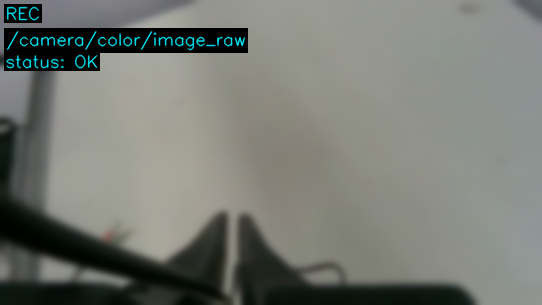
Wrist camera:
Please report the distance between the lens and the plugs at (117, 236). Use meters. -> 0.442m
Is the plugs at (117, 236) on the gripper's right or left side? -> left
